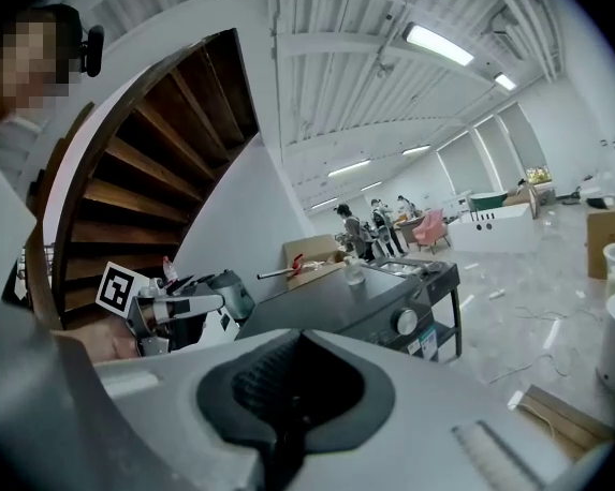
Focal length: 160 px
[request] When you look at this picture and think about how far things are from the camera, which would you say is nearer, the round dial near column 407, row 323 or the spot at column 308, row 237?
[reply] The round dial near column 407, row 323.
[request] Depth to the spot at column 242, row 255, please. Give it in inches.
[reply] 69 inches.
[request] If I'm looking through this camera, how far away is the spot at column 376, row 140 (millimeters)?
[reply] 3341 millimeters.
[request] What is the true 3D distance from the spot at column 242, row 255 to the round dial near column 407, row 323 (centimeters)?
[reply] 173 centimeters.
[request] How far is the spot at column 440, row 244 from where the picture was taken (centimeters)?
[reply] 342 centimeters.
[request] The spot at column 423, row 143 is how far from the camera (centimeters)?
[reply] 402 centimeters.
